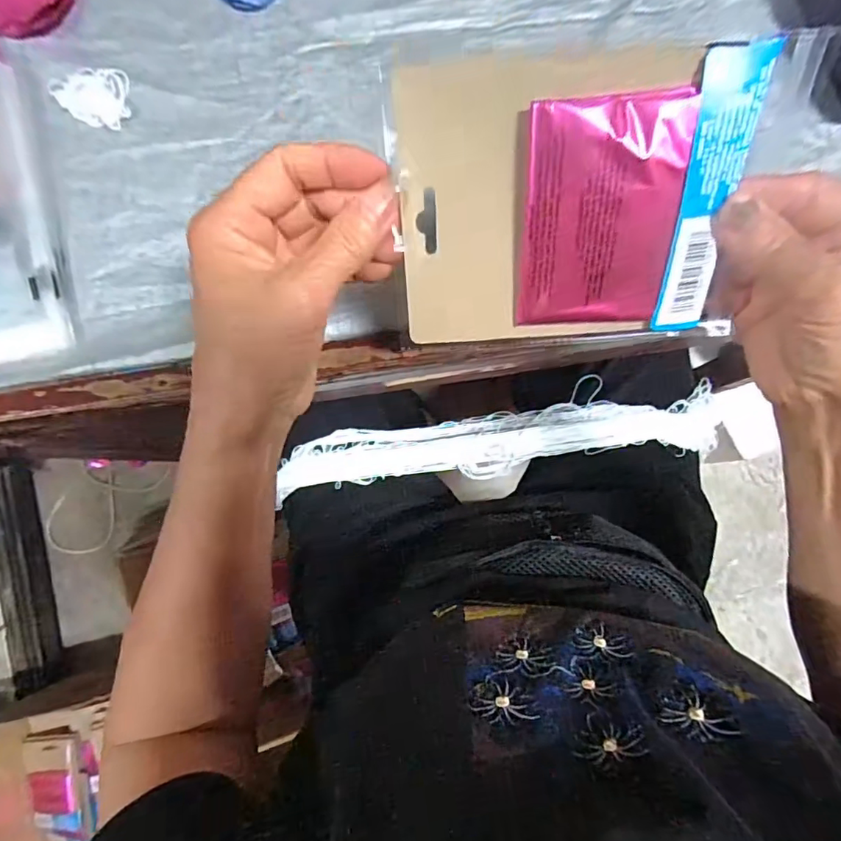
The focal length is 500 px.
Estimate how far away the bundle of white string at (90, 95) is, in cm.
33.1
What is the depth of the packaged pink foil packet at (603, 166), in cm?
23.2
